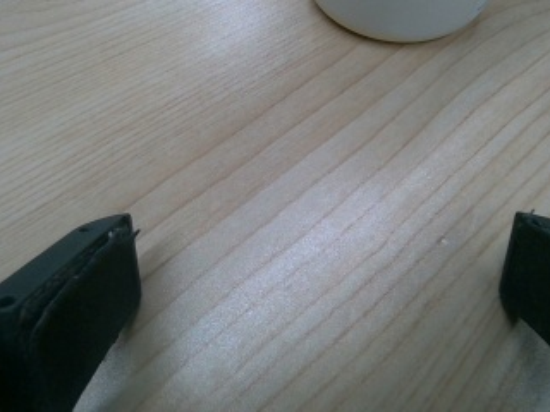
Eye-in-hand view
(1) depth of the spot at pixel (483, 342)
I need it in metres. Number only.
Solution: 0.090
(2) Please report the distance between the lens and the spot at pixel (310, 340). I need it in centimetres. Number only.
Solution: 9.1
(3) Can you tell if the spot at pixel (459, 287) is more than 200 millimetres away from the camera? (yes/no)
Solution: no
